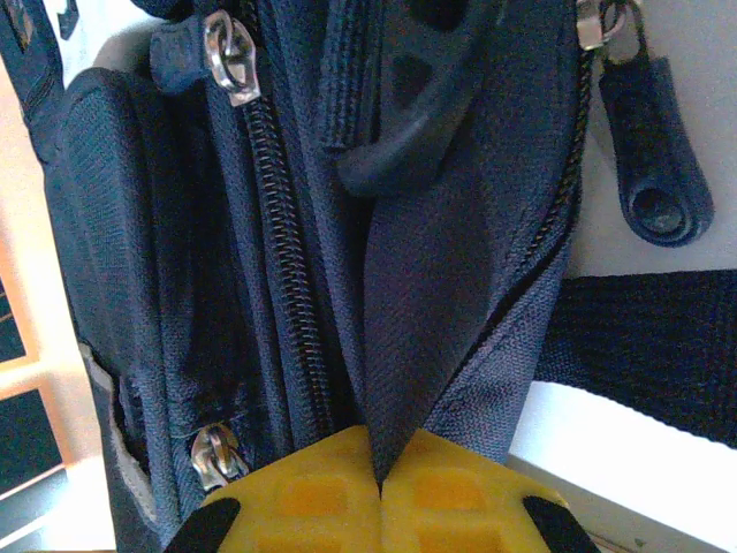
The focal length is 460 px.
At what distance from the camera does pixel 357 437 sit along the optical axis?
3.26 inches

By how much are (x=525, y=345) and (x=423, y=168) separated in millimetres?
41

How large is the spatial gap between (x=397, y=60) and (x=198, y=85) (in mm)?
52

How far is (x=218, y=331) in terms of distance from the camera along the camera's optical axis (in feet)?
0.35

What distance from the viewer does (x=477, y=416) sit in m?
0.09

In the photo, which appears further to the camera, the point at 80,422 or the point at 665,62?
the point at 80,422

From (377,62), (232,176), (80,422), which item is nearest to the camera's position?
(377,62)

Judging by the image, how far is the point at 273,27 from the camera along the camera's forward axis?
8.0cm

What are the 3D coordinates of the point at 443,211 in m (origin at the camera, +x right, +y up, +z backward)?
(0.012, 0.011, -0.071)

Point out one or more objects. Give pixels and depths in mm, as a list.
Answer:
- open zipper [271, 219]: 87 mm

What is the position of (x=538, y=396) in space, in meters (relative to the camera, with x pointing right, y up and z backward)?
(0.041, -0.028, -0.109)

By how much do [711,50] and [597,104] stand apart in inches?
0.67

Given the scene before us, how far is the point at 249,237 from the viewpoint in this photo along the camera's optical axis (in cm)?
9.1

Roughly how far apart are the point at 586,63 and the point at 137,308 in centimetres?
9.7

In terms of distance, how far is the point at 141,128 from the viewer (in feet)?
0.31

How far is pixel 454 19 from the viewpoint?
0.06 metres

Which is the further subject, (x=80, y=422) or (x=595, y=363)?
(x=80, y=422)

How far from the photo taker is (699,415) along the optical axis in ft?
0.24
